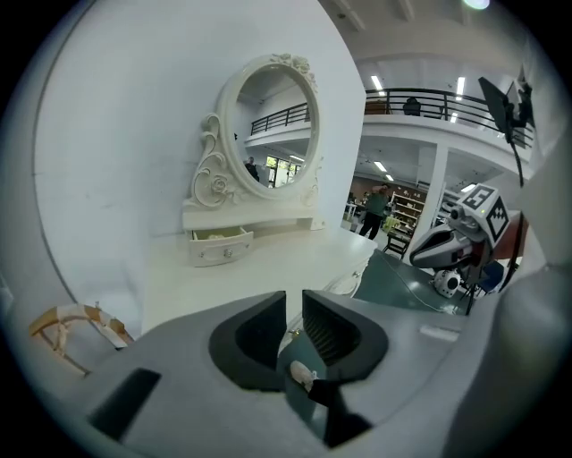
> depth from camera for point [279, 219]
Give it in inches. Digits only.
23.0
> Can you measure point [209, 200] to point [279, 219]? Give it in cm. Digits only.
29.1
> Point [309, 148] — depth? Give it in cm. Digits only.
72.5
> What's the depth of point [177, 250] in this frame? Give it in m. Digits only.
0.356
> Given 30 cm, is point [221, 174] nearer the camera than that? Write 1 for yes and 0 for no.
0
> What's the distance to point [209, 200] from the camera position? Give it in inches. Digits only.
17.6
